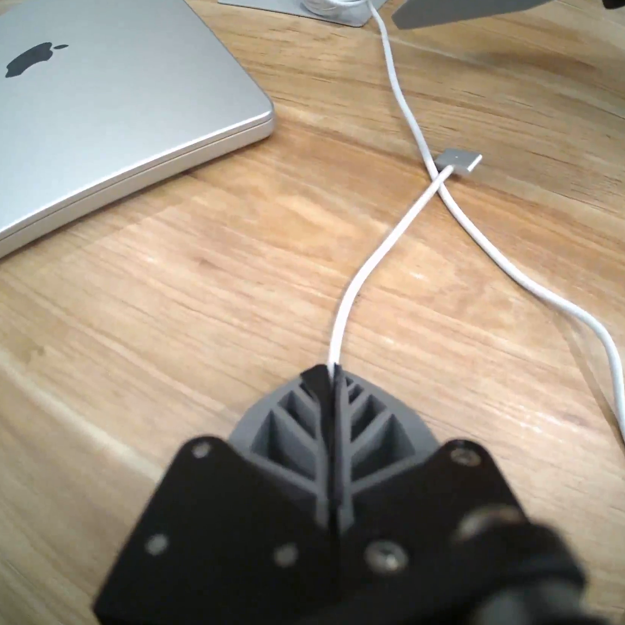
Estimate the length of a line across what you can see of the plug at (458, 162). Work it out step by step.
Physical size: about 1.9 cm
Edge pixels: (434, 158), (476, 165)
Apparent size = sqrt((476 - 434)^2 + (165 - 158)^2) = 43 px
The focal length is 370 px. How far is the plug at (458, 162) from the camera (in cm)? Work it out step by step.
Depth = focal length * physical size / apparent size = 370 * 1.9 / 43 = 16.3 cm
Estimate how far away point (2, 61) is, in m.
0.20
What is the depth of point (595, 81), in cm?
21.3
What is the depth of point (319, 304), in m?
0.14
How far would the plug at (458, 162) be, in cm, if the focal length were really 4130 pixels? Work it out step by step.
Depth = focal length * physical size / apparent size = 4130 * 1.9 / 43 = 182.5 cm
